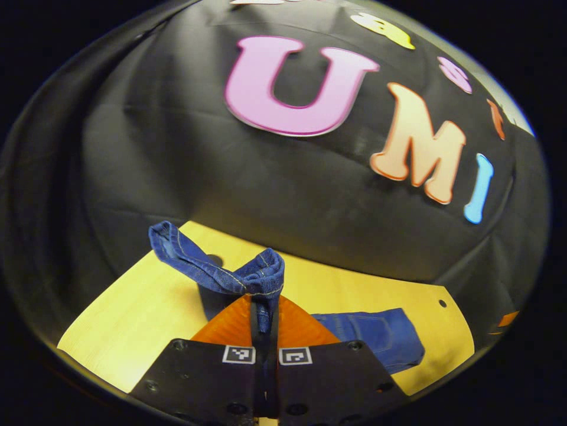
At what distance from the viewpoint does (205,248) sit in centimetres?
43.3

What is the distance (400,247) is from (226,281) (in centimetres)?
53.8

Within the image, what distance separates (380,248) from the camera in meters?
0.496

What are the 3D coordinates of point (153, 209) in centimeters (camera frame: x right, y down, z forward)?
(-37.6, -1.5, 45.7)

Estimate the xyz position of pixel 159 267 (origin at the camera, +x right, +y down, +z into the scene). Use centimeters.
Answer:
(-25.8, 13.0, 31.7)

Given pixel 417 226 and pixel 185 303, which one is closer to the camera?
pixel 185 303

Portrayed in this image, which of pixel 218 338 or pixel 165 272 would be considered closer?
pixel 218 338

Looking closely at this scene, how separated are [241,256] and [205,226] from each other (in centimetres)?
15.5

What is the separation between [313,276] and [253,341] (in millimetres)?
443

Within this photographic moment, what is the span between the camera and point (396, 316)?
0.320m

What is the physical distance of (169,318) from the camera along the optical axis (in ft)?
0.740

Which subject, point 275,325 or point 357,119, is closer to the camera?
point 275,325

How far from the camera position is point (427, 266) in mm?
492

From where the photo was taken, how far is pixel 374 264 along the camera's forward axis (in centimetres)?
52.5

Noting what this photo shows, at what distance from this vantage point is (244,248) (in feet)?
1.618

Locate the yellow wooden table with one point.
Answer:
(139, 319)

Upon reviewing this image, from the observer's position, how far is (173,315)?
0.233m

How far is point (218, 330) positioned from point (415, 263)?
2.116 feet
